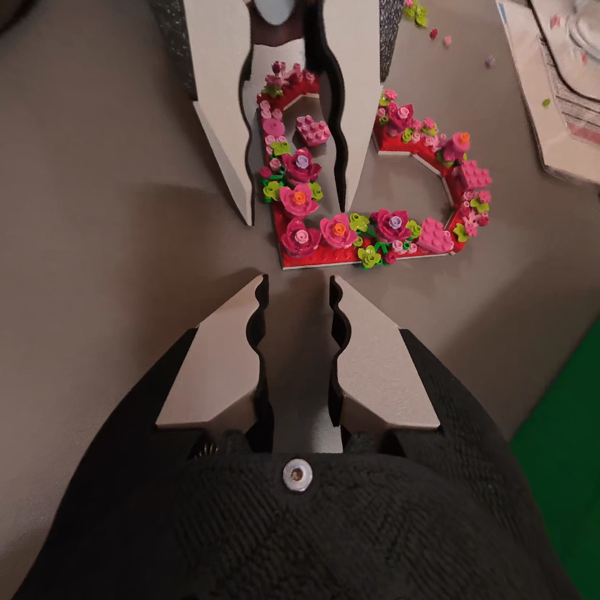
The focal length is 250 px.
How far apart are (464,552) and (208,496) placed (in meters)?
0.04

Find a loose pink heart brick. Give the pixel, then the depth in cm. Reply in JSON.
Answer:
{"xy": [313, 130], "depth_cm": 19.3}

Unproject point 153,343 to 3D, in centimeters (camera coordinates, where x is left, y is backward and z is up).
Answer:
(7.9, -13.7, -2.4)

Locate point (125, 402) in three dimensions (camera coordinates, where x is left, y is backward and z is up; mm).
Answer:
(47, -68, -28)

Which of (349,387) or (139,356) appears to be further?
(139,356)

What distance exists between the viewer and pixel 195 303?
14.7cm

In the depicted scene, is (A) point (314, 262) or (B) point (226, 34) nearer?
(B) point (226, 34)

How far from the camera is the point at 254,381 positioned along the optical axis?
0.243ft

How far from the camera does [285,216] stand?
16.3 cm

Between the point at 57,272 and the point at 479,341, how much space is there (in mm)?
267

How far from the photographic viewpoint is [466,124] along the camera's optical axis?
9.64 inches

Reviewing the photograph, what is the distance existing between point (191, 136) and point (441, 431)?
0.710 feet

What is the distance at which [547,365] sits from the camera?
0.19 metres

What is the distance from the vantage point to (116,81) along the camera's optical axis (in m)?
0.17

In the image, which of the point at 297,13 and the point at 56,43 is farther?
the point at 56,43

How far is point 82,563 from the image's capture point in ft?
0.13

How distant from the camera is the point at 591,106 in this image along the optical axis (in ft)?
0.99

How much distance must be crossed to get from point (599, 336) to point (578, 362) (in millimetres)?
32
